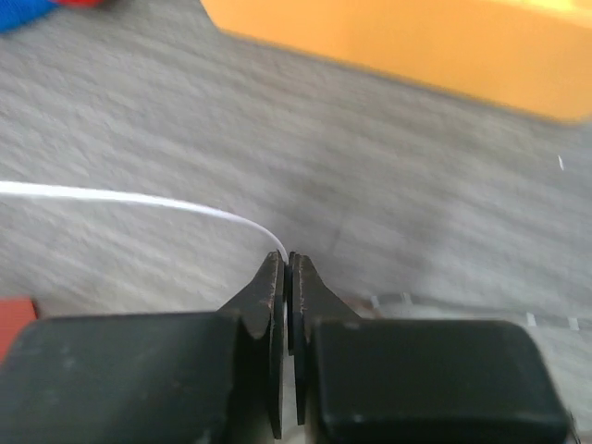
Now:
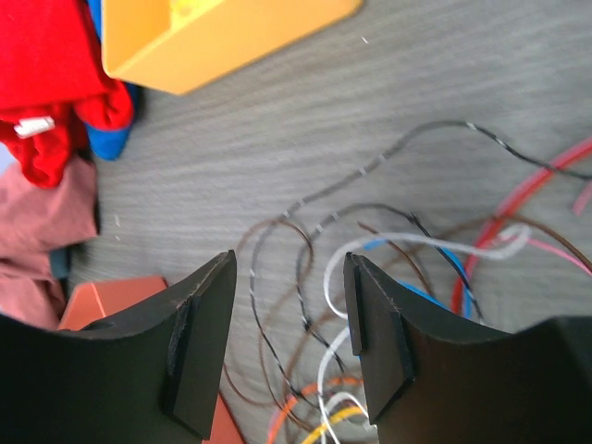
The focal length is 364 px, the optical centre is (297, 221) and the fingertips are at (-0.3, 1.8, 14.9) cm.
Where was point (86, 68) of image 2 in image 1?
out of view
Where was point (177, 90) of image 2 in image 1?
[220, 20]
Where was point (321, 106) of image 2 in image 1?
[470, 205]
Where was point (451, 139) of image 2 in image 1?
out of view
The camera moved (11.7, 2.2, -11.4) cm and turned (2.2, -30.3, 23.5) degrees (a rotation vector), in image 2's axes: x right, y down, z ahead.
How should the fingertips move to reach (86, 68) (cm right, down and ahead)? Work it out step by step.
Match in image 1: out of view, so can't triangulate
Depth: about 29.4 cm
Right of the camera: about -17.3 cm
Down from the camera: about -12.5 cm
From the fingertips = (right, down, depth) - fingertips = (-17.3, -12.5, 29.4) - (-0.3, 1.8, 14.9) = (-17.0, -14.3, 14.5) cm
Would closing now pinch that exact spot? no
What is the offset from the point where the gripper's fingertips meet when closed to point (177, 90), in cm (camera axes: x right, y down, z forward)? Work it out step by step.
Match in image 1: (220, 20)
Lens distortion: small
Without the rotation = (220, 20) rotated by (-2.2, 30.3, -23.5) degrees = (341, 49)
Disparity in x = 341 - 177 = 164 px
Pixels from centre = 341 - 297 = 44 px
Depth = (focal length * move right - pixels from centre * move ahead) / disparity = (364 * 11.7 - 44 * (-11.4)) / 164 = (4258.8 - (-501.6)) / 164 = 4760.4 / 164 = 29.0 cm
Right of the camera: about -9.7 cm
Down from the camera: about -10.6 cm
From the fingertips = (right, down, depth) - fingertips = (-9.7, -10.6, 29.0) - (-0.3, 1.8, 14.9) = (-9.4, -12.4, 14.1) cm
Would closing now pinch that exact spot? no
